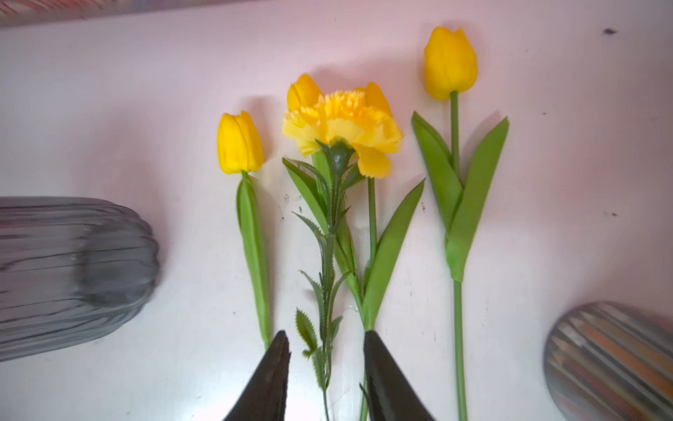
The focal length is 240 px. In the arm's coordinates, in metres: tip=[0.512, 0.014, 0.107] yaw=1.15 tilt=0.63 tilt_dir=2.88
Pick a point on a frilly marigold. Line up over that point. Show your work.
Frilly marigold: pixel (342, 120)
Spot straight below the gripper: (340, 299)
Gap right in the image ≈ 0.005 m
Gap up in the image ≈ 0.099 m
Image right, in the arm's axes = (cos(yaw), sin(yaw)) = (cos(1.15), sin(1.15)) = (0.408, 0.913)
Image up, in the arm's axes = (-sin(yaw), cos(yaw)) = (-0.913, 0.408)
Move = gap right × image right + gap up × image up = 0.005 × (0.408, 0.913) + 0.099 × (-0.913, 0.408) = (-0.088, 0.045) m
Target = tip + move = (0.512, 0.014) + (-0.088, 0.045) = (0.424, 0.059) m
Length of the move = √((-0.088)² + 0.045²) = 0.099 m
Lined up to begin with (within 0.02 m)? 0.099 ≥ 0.02, so no
